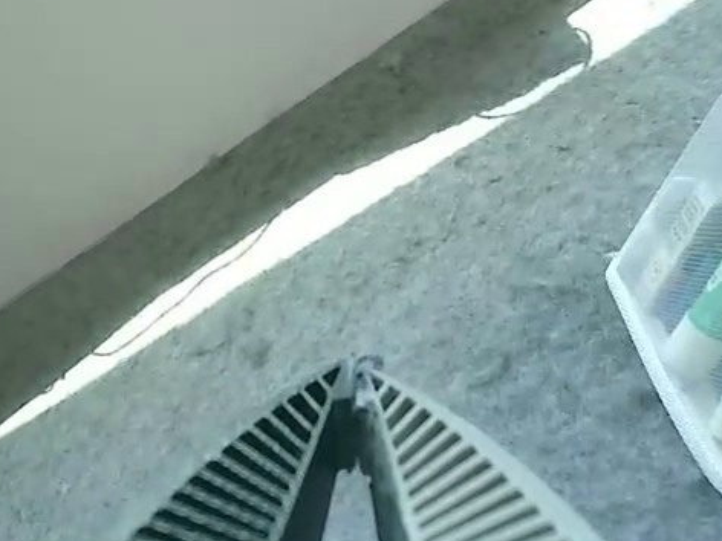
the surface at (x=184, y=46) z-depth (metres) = 0.505
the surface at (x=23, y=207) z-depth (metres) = 0.537
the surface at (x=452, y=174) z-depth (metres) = 0.429
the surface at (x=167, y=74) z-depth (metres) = 0.513
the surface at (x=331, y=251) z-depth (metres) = 0.438
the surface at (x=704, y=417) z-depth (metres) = 0.255
